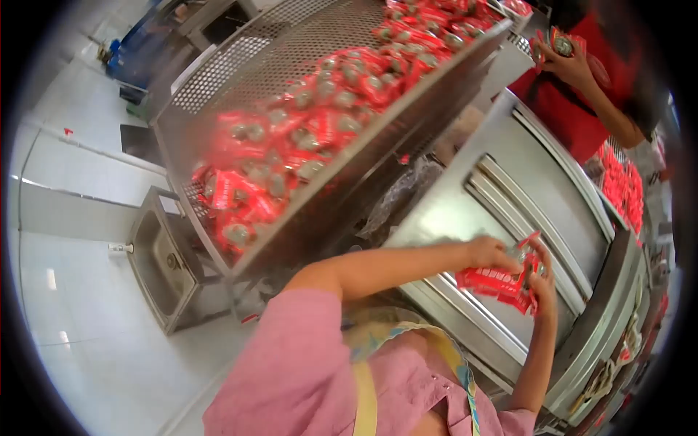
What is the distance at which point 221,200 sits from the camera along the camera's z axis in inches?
17.33

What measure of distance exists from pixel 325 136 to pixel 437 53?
1.196 feet

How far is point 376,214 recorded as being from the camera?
126.0cm

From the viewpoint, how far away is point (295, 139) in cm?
47.0

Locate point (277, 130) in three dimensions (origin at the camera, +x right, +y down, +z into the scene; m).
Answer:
(-0.163, -0.184, 0.461)

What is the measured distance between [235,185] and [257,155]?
0.280 ft

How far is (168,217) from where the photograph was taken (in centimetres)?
71.1

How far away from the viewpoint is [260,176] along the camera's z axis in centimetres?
45.1

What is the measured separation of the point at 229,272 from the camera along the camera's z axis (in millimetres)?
375

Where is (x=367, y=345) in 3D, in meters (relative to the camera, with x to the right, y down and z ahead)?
(0.021, 0.166, 0.243)

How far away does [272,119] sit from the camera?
1.536 feet

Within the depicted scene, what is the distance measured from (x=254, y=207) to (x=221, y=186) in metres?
0.105

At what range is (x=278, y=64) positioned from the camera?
0.621 m

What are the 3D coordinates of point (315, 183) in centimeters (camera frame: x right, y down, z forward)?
(-5.9, -4.9, 38.0)

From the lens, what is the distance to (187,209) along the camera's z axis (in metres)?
0.413
